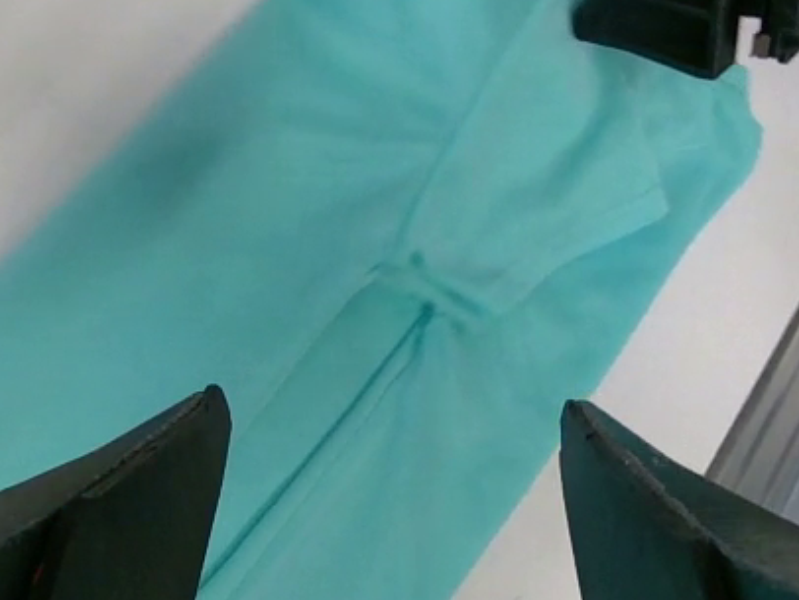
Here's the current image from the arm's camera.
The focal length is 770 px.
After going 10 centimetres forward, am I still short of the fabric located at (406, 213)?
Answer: Yep
